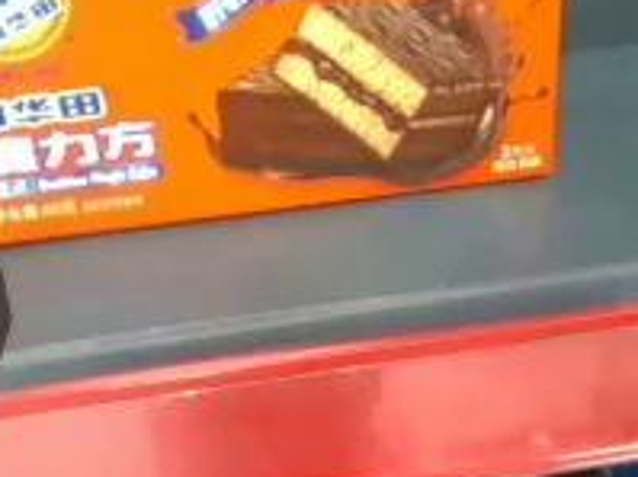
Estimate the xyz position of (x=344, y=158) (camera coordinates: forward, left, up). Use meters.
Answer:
(0.246, -0.006, 0.018)

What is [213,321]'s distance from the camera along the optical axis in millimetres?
219

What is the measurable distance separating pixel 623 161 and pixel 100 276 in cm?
13.2

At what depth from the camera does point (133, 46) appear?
8.97 inches

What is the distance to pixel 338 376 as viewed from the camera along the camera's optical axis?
0.714 ft

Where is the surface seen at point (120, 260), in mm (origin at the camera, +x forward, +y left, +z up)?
(239, 45, -5)

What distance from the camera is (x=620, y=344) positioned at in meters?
0.225

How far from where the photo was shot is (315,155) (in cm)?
24.5

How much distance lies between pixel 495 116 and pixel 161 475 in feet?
0.366

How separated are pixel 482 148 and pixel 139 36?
0.272 feet

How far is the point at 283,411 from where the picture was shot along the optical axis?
220 millimetres

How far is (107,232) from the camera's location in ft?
0.812

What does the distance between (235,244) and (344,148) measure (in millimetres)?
34

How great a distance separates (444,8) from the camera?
0.764ft

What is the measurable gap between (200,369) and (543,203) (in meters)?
0.093

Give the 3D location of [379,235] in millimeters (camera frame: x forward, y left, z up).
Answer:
(241, -14, 0)

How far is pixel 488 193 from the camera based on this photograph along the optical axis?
0.833ft
